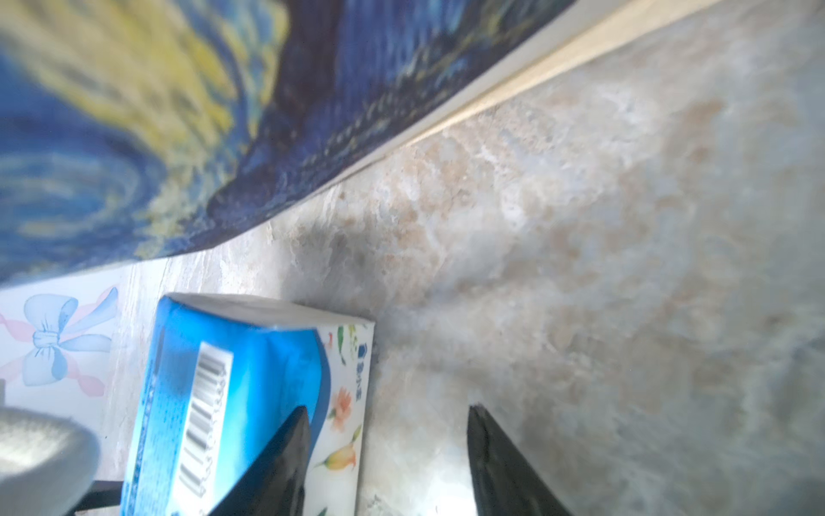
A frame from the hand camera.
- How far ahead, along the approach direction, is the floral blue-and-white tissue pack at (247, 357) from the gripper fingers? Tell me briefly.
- 0.7 cm ahead.
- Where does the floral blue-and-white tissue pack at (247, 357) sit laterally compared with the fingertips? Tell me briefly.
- About 4.8 cm left.
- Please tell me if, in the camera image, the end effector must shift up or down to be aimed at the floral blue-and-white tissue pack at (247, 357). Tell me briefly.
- Head up to aim at the floral blue-and-white tissue pack at (247, 357).
